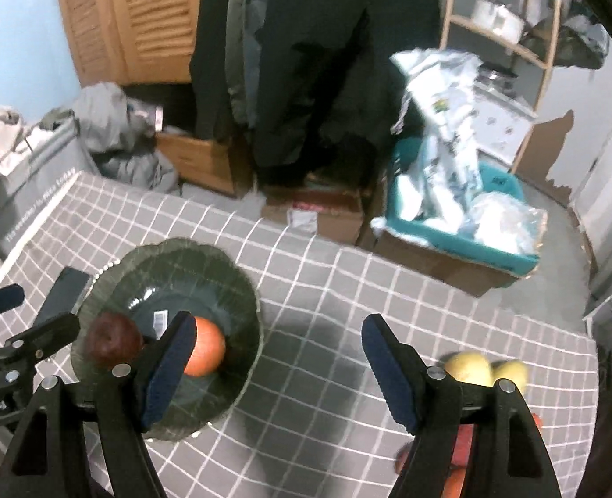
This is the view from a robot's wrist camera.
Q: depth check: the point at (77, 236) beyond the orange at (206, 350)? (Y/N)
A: Y.
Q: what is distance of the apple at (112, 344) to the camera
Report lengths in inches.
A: Approx. 9 in.
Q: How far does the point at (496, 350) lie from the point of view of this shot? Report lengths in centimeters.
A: Approx. 29 cm.
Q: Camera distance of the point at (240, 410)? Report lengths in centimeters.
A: Approx. 23 cm.
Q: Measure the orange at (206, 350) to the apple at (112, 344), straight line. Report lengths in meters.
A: Approx. 0.11 m.
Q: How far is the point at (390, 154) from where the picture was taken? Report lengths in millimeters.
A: Approx. 545 mm.
